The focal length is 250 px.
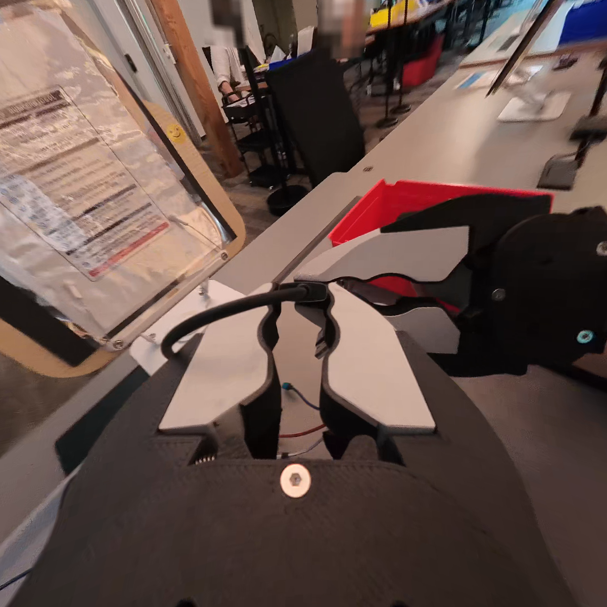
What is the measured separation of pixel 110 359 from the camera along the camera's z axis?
0.341 m

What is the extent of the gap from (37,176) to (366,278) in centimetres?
37.7

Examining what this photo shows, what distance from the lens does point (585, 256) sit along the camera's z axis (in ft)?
0.369

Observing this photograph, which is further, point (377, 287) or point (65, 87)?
point (377, 287)

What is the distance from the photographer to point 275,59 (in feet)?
6.402

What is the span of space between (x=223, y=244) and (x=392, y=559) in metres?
0.429

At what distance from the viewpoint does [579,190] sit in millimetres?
556

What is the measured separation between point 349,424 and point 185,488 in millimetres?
40

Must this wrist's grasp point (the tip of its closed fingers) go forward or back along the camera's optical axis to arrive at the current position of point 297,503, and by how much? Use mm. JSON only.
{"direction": "back", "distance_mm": 97}

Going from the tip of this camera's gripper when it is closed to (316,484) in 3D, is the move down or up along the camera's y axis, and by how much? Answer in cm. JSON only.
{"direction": "down", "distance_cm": 4.4}

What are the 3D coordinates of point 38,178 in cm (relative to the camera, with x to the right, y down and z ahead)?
(-29.1, -13.7, 28.0)

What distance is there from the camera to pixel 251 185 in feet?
8.865

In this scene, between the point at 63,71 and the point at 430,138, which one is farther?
the point at 430,138

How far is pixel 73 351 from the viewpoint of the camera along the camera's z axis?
0.315m

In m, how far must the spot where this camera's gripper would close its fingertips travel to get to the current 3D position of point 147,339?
0.461

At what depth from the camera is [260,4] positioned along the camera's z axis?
16.126ft

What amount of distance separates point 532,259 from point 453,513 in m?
0.120

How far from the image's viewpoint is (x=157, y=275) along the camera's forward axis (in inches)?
14.34

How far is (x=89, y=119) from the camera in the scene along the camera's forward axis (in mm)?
300

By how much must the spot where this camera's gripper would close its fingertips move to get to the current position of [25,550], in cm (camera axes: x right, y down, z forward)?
(-35.5, 32.4, 18.1)

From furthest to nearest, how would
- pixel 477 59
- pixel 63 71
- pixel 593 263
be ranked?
1. pixel 477 59
2. pixel 63 71
3. pixel 593 263

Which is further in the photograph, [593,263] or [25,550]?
[25,550]

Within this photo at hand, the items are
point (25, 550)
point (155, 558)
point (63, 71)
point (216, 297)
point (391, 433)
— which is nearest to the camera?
point (155, 558)

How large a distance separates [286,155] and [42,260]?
2626 millimetres

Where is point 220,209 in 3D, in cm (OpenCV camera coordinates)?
(-13.6, -15.4, 41.7)

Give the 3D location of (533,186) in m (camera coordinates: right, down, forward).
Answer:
(0.552, -0.282, 0.611)

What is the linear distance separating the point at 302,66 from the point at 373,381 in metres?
1.149
